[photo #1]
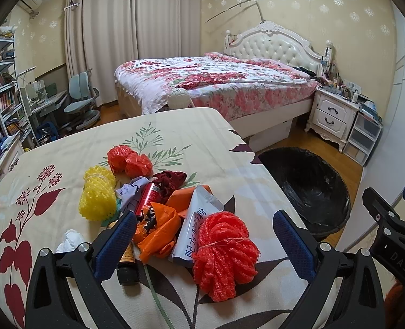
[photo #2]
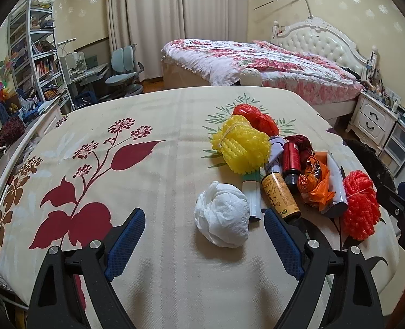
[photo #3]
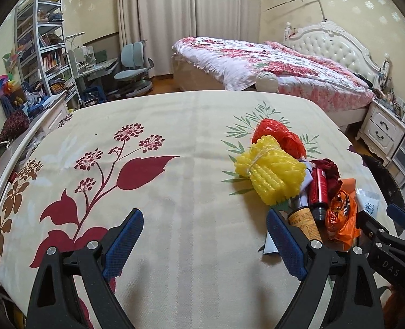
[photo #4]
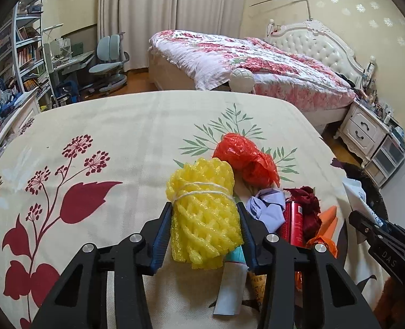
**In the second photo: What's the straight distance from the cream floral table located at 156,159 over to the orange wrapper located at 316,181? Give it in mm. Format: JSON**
{"estimate_mm": 192}

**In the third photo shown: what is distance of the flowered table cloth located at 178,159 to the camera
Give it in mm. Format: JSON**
{"estimate_mm": 214}

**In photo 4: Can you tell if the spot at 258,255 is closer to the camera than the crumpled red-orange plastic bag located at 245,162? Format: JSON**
{"estimate": true}

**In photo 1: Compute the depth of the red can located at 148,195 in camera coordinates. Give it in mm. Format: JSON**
{"estimate_mm": 186}

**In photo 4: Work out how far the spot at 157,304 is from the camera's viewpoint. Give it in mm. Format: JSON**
{"estimate_mm": 91}

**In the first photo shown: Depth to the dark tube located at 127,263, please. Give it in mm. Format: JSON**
{"estimate_mm": 126}

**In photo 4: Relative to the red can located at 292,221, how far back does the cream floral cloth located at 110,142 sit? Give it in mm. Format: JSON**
{"estimate_mm": 83}

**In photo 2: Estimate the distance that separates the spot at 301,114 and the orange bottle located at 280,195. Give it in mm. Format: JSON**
{"estimate_mm": 255}

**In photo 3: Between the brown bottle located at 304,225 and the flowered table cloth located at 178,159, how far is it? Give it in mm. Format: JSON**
{"estimate_mm": 165}

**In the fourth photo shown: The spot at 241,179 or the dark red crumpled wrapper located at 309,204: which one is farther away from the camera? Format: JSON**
{"estimate": "spot at 241,179"}

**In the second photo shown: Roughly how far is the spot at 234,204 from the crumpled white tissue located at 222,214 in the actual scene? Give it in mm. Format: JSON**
{"estimate_mm": 11}

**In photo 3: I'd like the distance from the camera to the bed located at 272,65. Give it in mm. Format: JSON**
{"estimate_mm": 629}

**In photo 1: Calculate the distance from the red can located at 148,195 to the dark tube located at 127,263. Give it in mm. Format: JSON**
{"estimate_mm": 84}

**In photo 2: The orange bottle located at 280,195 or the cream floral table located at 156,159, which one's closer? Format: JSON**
{"estimate": "orange bottle"}

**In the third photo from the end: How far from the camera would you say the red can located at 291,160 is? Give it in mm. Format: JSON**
{"estimate_mm": 174}

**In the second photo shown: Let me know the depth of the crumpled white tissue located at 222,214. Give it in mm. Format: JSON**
{"estimate_mm": 119}

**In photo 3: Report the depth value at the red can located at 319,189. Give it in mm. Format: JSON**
{"estimate_mm": 144}

